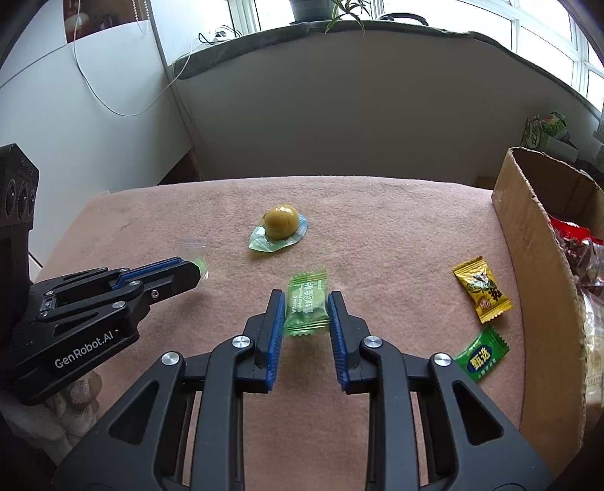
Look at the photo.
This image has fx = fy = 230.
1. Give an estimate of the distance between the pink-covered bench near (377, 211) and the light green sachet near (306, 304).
It's about 10.6 centimetres.
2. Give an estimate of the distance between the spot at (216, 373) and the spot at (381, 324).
It's about 9.8 centimetres.
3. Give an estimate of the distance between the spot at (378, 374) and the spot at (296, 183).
It's about 19.3 centimetres.
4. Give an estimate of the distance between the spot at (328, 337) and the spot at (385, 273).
It's about 5.7 centimetres.
